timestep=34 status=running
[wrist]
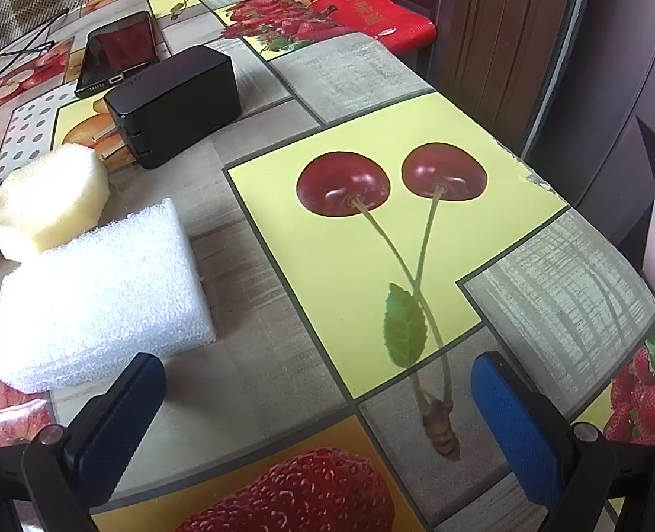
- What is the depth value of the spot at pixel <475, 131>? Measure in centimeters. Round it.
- roughly 17 centimetres
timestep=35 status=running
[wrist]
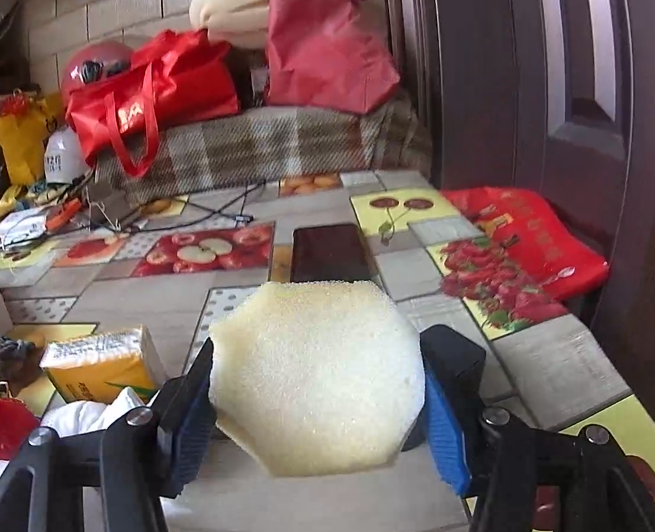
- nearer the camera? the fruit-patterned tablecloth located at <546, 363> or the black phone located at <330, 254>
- the fruit-patterned tablecloth
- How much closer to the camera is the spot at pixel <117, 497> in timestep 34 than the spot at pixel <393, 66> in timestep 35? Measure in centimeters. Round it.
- 50 centimetres
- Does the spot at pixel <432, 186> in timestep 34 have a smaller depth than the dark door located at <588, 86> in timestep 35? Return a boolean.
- true
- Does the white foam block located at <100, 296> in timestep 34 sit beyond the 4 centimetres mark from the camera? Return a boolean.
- true
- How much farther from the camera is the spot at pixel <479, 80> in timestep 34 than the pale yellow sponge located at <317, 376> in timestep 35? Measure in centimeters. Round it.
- 19 centimetres
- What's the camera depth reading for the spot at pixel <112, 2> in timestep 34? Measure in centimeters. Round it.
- roughly 35 centimetres
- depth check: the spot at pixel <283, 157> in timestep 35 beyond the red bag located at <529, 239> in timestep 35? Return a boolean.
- true
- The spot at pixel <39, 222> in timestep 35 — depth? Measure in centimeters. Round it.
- roughly 51 centimetres
